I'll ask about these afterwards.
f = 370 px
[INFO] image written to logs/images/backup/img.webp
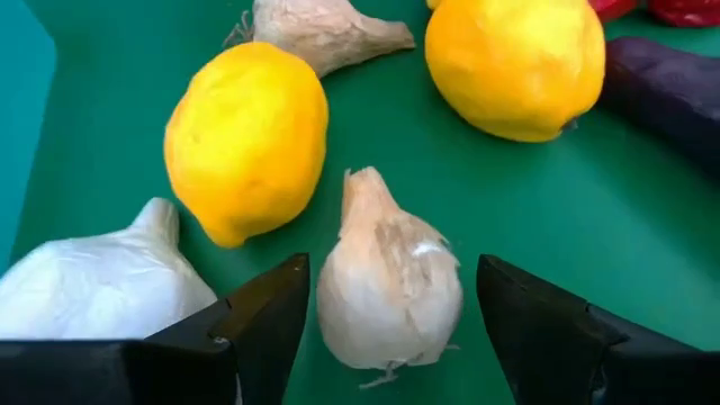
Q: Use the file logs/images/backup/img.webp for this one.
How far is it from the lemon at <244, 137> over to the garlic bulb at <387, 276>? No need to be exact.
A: 5 centimeters.
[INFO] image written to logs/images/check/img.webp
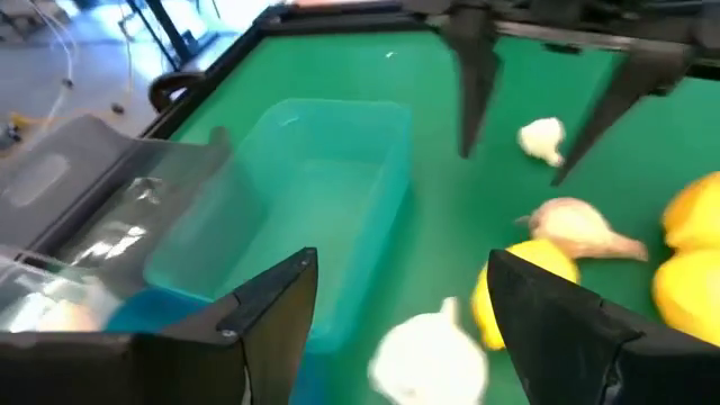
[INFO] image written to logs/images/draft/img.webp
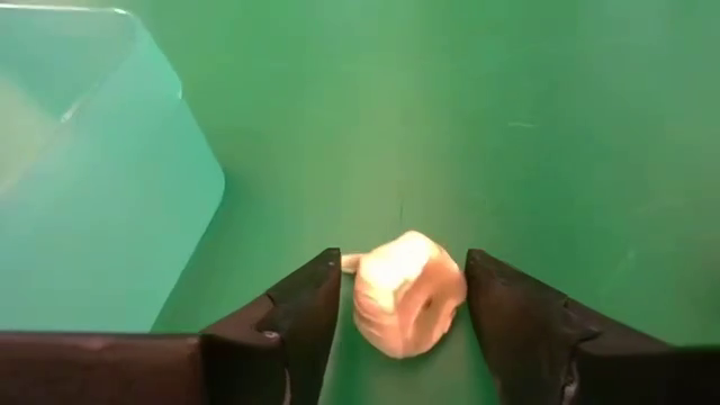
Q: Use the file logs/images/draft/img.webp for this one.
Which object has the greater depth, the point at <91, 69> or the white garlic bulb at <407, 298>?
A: The point at <91, 69>.
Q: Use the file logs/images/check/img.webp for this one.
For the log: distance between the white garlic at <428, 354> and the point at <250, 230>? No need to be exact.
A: 19 centimeters.
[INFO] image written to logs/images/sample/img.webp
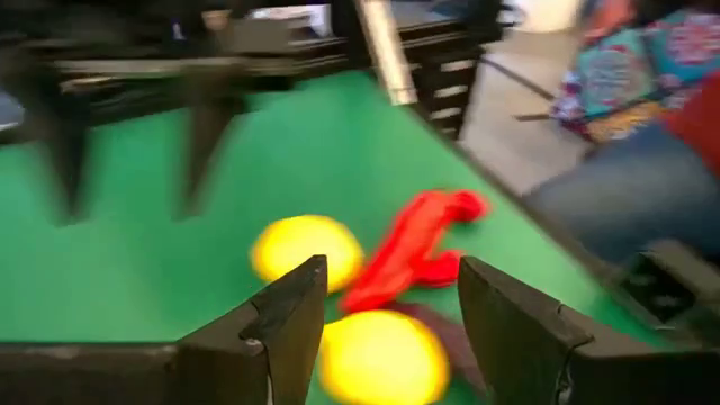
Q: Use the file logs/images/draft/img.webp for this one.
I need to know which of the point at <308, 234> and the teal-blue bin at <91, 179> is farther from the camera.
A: The point at <308, 234>.
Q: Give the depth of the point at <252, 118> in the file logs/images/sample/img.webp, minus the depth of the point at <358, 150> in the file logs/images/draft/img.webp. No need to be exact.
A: 26 centimeters.
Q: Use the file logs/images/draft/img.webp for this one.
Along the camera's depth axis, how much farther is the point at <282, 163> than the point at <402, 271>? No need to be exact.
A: 5 centimeters.
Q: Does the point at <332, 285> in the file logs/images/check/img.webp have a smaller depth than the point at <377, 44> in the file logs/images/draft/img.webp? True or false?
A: False.
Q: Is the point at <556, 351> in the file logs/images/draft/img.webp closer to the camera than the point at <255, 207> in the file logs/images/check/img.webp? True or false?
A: True.
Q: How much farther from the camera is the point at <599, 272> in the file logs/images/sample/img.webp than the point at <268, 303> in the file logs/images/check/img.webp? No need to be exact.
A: 21 centimeters.
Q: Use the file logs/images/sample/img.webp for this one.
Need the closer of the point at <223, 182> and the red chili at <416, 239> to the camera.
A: The red chili at <416, 239>.
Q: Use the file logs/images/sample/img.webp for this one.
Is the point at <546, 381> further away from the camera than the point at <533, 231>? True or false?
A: False.
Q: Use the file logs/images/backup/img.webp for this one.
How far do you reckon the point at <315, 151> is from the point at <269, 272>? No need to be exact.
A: 4 centimeters.
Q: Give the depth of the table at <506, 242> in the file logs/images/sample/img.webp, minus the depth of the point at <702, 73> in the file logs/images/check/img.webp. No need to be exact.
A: 13 centimeters.
